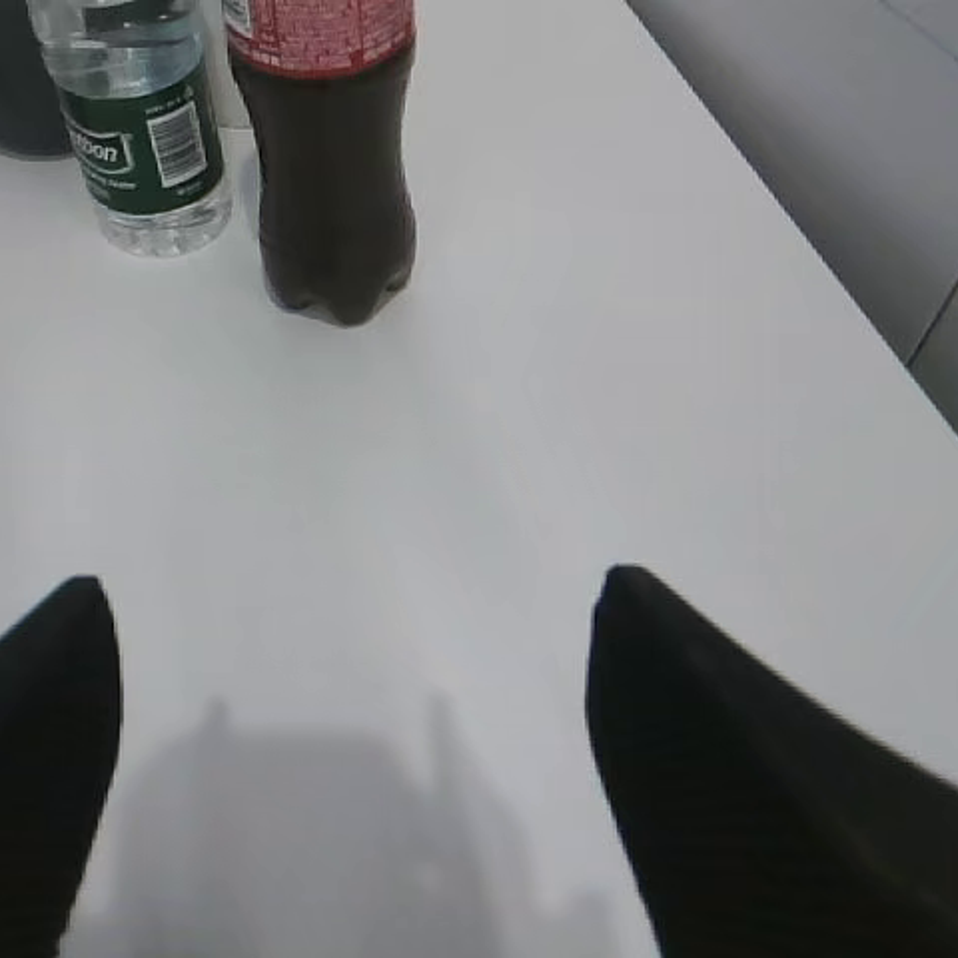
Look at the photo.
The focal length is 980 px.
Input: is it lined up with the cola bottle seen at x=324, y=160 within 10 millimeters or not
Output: No
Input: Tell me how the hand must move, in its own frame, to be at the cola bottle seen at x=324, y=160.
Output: Left 7 millimeters / up 25 millimeters / forward 226 millimeters
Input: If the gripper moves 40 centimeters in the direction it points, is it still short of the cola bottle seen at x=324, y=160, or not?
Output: No
